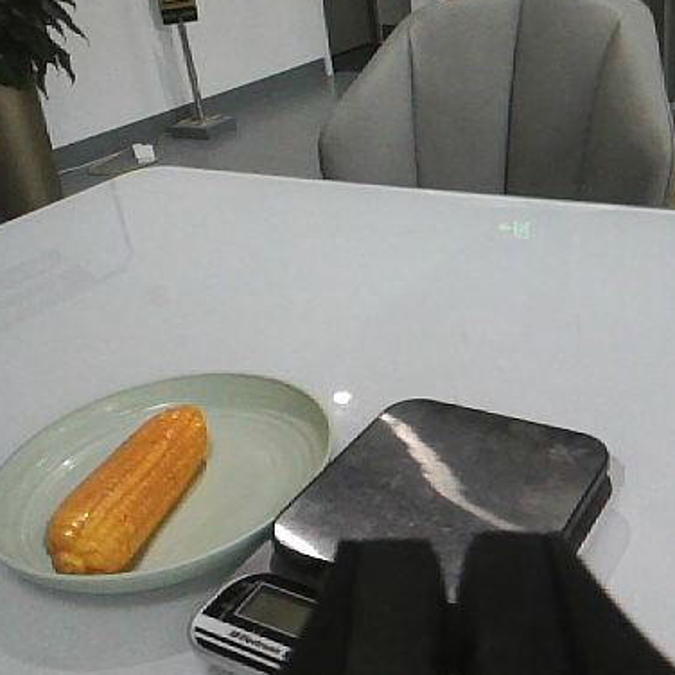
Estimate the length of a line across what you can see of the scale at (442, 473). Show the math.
True span ≈ 20.3 cm
Edges: (219, 589), (585, 435)
Span in pixels = √((585 − 219)² + (589 − 435)²) = 397 px
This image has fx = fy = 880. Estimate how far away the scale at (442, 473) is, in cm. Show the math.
Depth = focal length × true span / span in pixels = 880 × 20.3 / 397 = 45.0 cm
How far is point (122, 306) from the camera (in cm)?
78.4
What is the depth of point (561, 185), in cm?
120.1
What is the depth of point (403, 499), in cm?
44.2
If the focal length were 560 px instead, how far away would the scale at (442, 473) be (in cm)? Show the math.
Depth = focal length × true span / span in pixels = 560 × 20.3 / 397 = 28.6 cm
